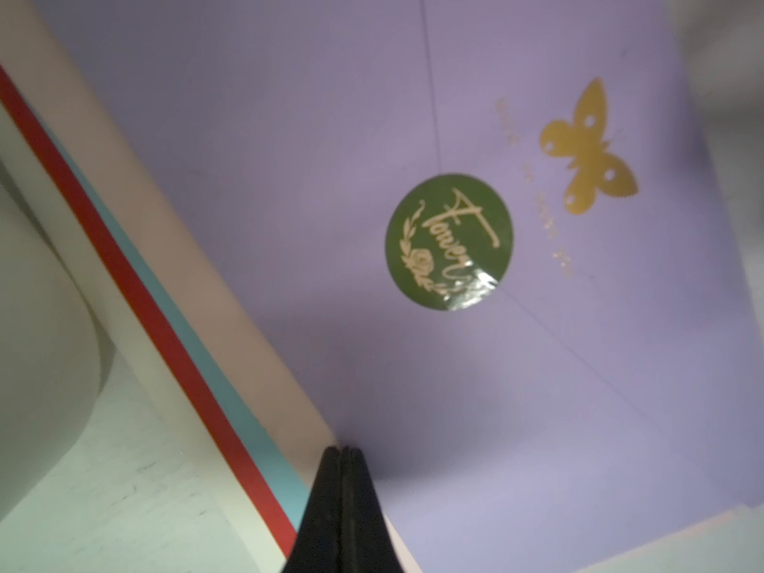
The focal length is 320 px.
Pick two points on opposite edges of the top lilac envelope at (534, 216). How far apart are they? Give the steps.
Actual size ≈ 11.8 cm
Edges: (241, 304), (710, 164)
Size in pixels = √((710 - 241)² + (304 - 164)²) = 489 px
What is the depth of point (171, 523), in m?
0.112
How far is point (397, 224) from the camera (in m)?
0.082
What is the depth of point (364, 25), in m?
0.070
